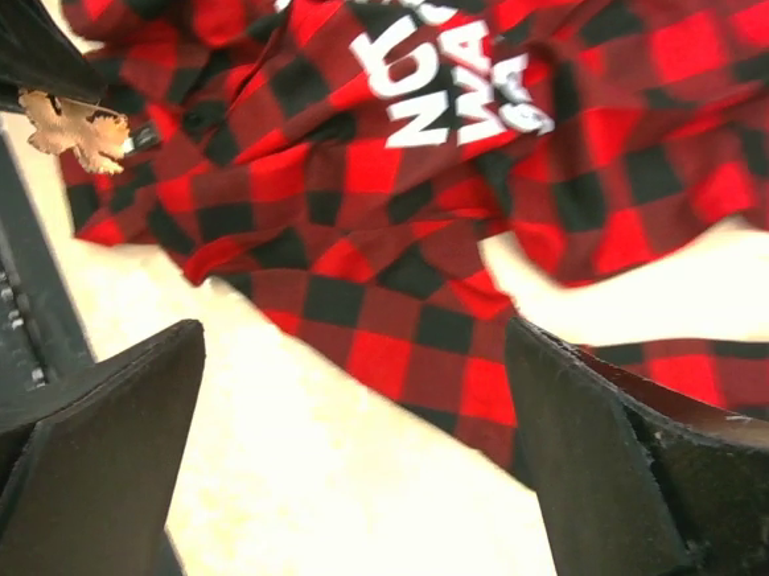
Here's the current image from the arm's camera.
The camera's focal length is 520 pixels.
> On a slide of this picture viewed from its printed side, which way from the plaid is the white lettering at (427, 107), right or left?
right
> If the plaid were slid straight toward the white lettering, would it move right or left across the image?
right
